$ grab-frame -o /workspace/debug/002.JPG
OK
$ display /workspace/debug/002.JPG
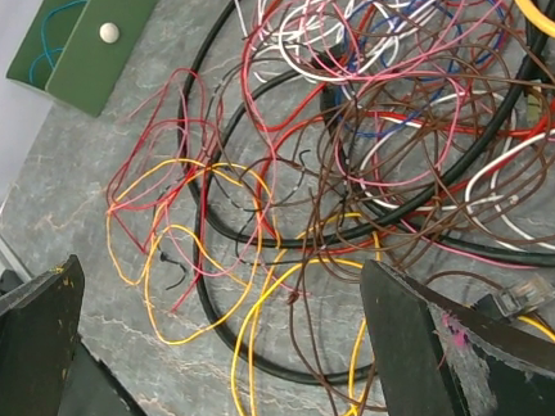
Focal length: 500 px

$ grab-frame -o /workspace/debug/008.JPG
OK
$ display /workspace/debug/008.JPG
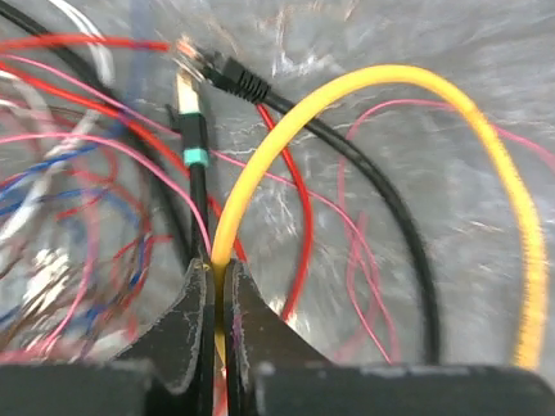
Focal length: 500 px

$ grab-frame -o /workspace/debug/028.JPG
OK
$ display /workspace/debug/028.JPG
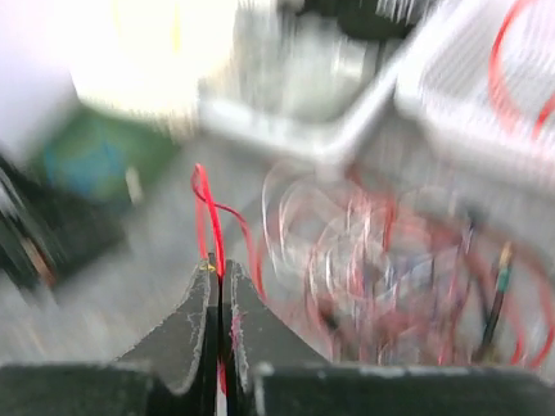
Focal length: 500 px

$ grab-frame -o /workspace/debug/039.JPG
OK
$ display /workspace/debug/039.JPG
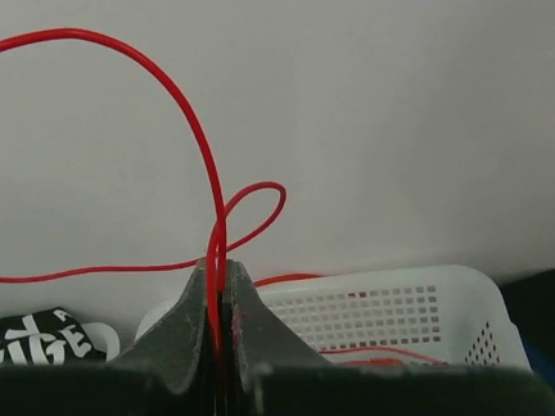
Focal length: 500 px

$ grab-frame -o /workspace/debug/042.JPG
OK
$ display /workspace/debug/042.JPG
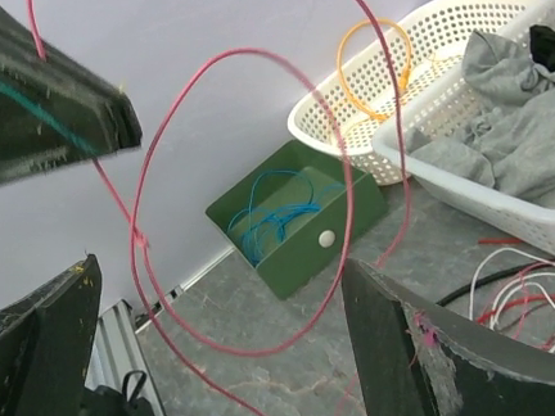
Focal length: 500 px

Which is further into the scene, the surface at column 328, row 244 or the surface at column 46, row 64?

The surface at column 328, row 244.

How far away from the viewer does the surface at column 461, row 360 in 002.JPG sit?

91 millimeters.

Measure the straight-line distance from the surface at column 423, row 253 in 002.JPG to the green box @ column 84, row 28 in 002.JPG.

443 millimeters.

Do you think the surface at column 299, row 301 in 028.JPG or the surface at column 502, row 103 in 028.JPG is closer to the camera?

The surface at column 299, row 301 in 028.JPG.

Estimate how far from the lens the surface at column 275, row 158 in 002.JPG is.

364 millimeters.

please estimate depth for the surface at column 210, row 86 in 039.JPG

341 millimeters.

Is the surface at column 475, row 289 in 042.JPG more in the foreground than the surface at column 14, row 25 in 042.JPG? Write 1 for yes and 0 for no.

0

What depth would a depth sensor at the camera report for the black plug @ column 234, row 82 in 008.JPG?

205 millimeters.

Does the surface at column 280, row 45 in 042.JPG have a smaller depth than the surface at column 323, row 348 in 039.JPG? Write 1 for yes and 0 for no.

0

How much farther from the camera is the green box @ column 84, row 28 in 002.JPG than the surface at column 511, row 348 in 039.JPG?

111 millimeters.

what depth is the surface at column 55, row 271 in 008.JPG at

200 millimeters.

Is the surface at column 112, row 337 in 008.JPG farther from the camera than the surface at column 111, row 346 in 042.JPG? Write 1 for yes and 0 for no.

0

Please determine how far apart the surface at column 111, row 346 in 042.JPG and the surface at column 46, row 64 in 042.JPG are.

675 millimeters.

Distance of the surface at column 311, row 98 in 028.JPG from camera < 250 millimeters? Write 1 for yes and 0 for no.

0

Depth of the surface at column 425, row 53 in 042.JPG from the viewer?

849 millimeters.

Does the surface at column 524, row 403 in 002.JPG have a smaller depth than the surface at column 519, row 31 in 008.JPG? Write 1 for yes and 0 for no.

1

